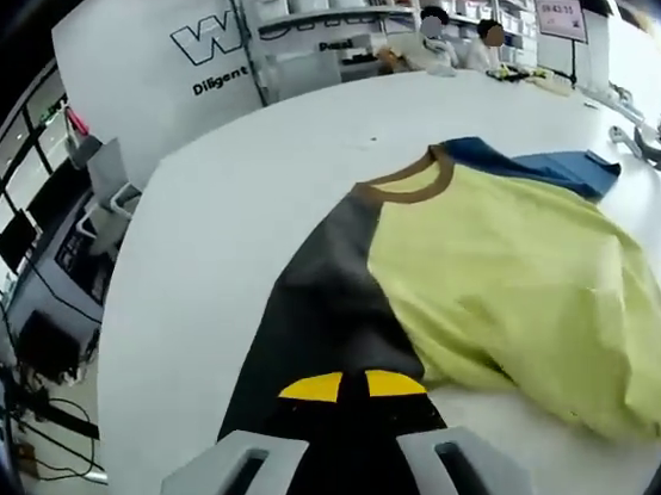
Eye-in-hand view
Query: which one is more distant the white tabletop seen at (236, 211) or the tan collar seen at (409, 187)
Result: white tabletop
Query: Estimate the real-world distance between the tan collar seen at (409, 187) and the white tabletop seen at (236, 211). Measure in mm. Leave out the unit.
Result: 215
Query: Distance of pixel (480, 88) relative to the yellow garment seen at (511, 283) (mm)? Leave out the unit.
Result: 790
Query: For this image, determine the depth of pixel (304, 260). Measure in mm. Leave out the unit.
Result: 210
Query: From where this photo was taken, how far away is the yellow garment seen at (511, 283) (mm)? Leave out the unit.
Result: 158
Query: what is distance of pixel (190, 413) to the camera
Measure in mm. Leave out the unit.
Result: 143
